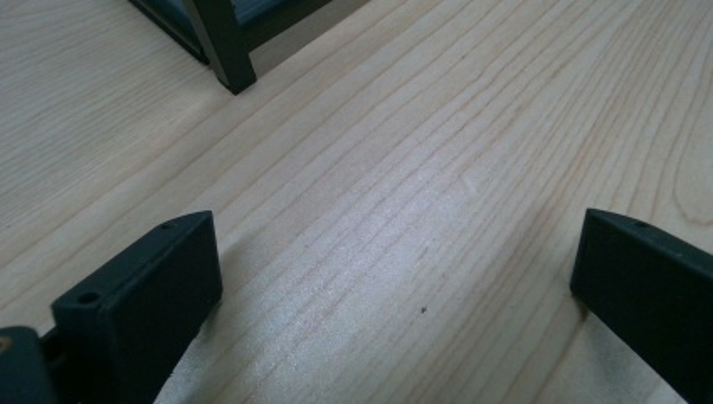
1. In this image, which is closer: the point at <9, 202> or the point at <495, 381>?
point at <495, 381>
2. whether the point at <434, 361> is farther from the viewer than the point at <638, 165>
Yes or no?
no
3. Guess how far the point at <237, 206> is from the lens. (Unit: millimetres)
98
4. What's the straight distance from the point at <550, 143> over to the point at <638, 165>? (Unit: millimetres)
24
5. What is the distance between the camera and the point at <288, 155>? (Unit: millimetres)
105
